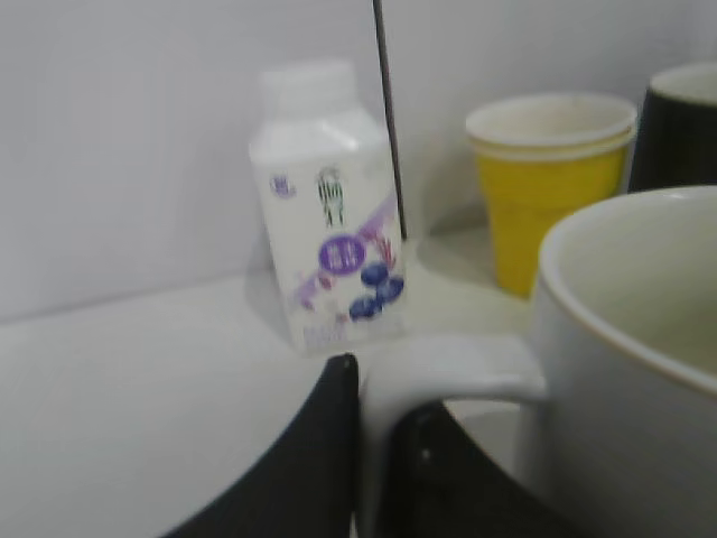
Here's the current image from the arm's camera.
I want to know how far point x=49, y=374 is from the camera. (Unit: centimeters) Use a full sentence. Along the camera's viewing axis, point x=49, y=374 is 25.6 cm out.
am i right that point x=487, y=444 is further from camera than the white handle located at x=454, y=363 yes
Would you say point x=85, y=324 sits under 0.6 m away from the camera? yes
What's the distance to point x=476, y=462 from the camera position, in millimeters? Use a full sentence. The range from the camera to point x=476, y=462 is 78 mm.
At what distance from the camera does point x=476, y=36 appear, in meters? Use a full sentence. The distance between the lens and point x=476, y=36 is 0.303 m.
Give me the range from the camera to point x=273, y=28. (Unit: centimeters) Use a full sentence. Point x=273, y=28 has a depth from the camera of 27.6 cm.
